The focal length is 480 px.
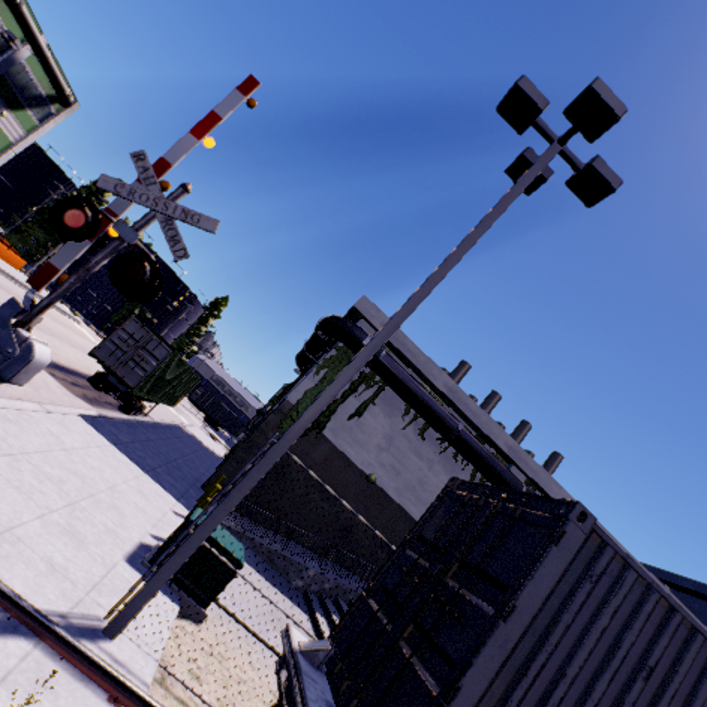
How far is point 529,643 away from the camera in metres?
3.58

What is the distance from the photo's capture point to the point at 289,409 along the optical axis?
20406 millimetres

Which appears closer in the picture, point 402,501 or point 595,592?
point 595,592

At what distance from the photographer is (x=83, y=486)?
368 inches

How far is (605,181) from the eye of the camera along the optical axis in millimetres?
7991

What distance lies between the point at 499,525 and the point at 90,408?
17.3 m

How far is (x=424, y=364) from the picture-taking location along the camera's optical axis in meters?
21.7

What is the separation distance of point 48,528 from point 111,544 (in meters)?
1.37

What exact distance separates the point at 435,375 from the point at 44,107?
4571 centimetres

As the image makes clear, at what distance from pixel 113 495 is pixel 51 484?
2.13m

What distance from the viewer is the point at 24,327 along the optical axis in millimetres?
7570

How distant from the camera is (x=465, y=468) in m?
22.3

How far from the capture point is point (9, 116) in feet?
141

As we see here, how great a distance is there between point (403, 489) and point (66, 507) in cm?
1577

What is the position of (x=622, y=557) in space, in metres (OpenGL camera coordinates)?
(2.23, -1.70, -3.82)

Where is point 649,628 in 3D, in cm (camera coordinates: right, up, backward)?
(247, -229, -381)

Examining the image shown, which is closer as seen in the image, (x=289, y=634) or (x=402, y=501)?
(x=289, y=634)

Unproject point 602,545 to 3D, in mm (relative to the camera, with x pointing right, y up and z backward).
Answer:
(2066, -1596, -3822)

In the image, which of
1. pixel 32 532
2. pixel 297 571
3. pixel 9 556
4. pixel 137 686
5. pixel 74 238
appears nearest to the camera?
pixel 137 686

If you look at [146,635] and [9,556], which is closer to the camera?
[9,556]

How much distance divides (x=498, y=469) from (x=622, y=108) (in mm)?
16571

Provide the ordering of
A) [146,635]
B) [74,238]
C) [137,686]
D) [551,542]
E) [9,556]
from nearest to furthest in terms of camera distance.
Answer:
1. [551,542]
2. [137,686]
3. [9,556]
4. [146,635]
5. [74,238]

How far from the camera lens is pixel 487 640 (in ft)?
11.3
